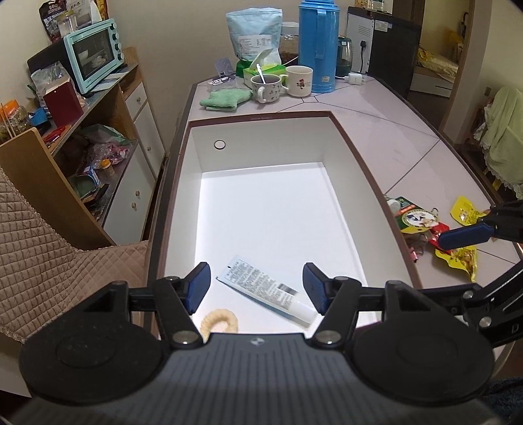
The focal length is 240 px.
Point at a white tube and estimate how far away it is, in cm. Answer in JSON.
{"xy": [265, 291], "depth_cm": 28.6}
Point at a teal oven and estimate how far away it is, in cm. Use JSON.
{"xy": [95, 56], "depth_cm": 78.3}
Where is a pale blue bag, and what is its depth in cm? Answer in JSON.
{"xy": [253, 33], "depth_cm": 66.7}
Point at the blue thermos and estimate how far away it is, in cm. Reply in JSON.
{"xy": [319, 46], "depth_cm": 57.6}
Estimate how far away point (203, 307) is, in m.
0.294
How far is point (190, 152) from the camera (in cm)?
36.8
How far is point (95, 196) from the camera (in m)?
0.745
